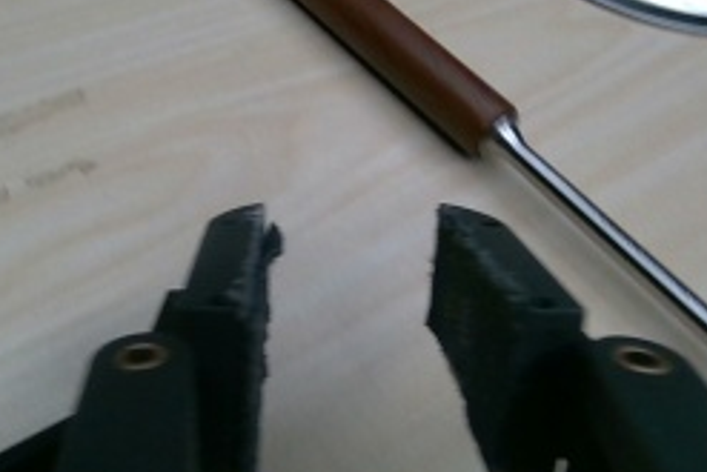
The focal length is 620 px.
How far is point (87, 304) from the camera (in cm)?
14.4
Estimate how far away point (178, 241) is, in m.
0.15
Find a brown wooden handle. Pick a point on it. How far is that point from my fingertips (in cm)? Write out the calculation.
Where the fingertips would meet: at (351, 258), depth ≈ 11.4 cm
Brown wooden handle: at (447, 92), depth ≈ 17.6 cm
Ahead = object depth - fingertip depth = 17.6 - 11.4 = 6.2 cm
Right of the fingertips ≈ 3.3 cm
Down from the fingertips ≈ -4.3 cm
Straight-line distance = sqrt(ahead^2 + right^2 + down^2) = sqrt(6.2^2 + 3.3^2 + (-4.3)^2) = 8.2 cm
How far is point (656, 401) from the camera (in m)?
0.06
